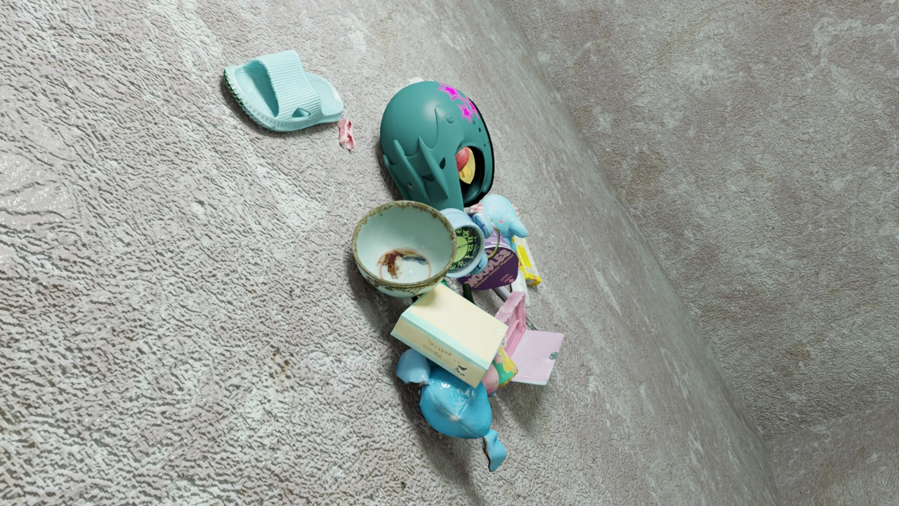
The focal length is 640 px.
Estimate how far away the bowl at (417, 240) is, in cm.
99.4
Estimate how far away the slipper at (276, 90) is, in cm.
101.1
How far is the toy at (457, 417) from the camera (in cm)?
97.5
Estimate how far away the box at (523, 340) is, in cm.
123.3
